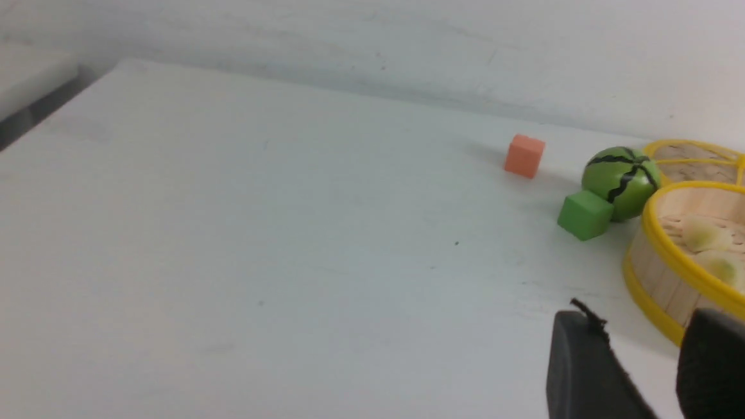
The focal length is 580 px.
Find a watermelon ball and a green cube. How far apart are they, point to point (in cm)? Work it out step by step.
Watermelon ball: at (623, 176), depth ≈ 56.6 cm
Green cube: at (586, 214), depth ≈ 55.1 cm
Offset in the image plane ≈ 5.5 cm
Depth offset = 56.6 - 55.1 = 1.5 cm
Total distance = sqrt(offset in the image plane^2 + depth offset^2) = sqrt(5.5^2 + 1.5^2) = 5.7 cm
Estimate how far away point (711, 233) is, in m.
0.508
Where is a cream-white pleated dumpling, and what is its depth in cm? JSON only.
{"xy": [706, 237], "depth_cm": 50.8}
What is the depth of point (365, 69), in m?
0.805
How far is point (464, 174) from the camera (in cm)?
63.4
